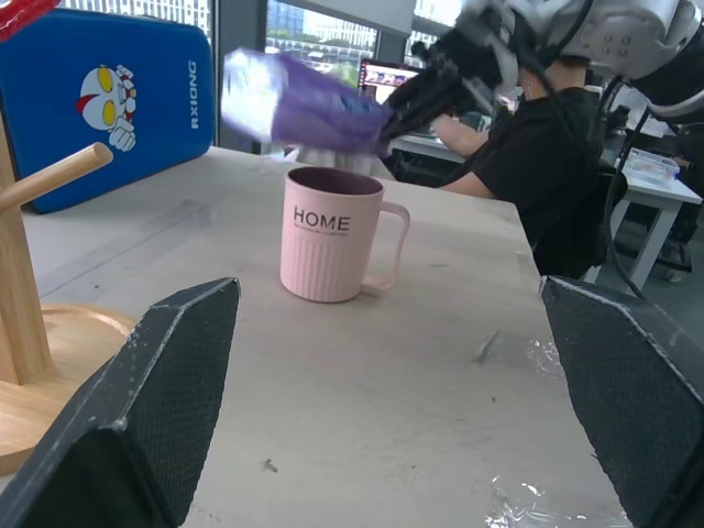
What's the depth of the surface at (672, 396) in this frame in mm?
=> 61 mm
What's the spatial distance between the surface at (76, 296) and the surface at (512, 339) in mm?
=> 318 mm
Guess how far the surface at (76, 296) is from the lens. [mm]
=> 296 mm
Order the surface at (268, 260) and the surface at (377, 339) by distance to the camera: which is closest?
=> the surface at (377, 339)
